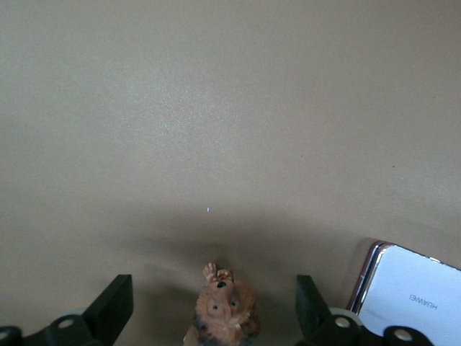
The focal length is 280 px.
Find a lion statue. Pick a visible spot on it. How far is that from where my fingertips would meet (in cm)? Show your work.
Where the fingertips would meet: pixel (215, 281), depth ≈ 16.4 cm
Lion statue: pixel (220, 306), depth ≈ 12.3 cm
Forward = object depth - fingertip depth = 12.3 - 16.4 = -4.1 cm
Right of the fingertips ≈ 0.5 cm
Down from the fingertips ≈ -0.4 cm
Total distance = √(forward² + right² + down²) = √((-4.1)² + 0.5² + (-0.4)²) = 4.1 cm
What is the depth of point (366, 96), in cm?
19.4
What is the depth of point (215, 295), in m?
0.125
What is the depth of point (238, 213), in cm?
19.3
